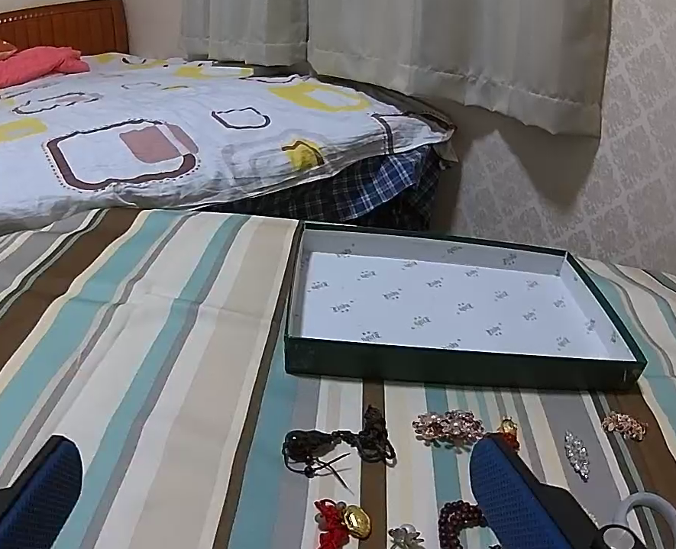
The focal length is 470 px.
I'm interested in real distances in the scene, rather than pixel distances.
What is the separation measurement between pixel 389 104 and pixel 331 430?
104.8 cm

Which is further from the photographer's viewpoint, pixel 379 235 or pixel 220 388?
pixel 379 235

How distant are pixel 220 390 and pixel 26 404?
15.2 cm

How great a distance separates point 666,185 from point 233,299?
91.2cm

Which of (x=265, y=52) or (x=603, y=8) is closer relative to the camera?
(x=603, y=8)

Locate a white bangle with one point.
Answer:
(651, 515)

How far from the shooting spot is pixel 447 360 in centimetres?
35.0

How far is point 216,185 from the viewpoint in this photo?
773 millimetres

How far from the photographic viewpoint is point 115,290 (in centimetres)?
42.4

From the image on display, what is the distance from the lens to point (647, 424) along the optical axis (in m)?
0.34

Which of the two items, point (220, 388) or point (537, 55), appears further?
point (537, 55)

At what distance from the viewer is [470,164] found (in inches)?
45.59

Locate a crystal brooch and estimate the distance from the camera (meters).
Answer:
(575, 454), 0.308 meters

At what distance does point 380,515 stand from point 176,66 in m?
1.79

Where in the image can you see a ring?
[404, 547]

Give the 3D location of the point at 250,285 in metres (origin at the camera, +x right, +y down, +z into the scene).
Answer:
(-0.086, 0.011, 0.460)

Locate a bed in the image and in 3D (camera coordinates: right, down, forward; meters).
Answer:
(92, 143), at (-0.421, -0.238, 0.723)

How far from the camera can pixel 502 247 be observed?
1.750 feet

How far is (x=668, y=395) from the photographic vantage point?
0.37 metres

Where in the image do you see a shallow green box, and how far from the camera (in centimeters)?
(461, 369), 35.5 centimeters

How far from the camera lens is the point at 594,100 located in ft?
2.78

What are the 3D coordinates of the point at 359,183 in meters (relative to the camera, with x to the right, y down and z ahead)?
(0.050, -0.202, 1.034)
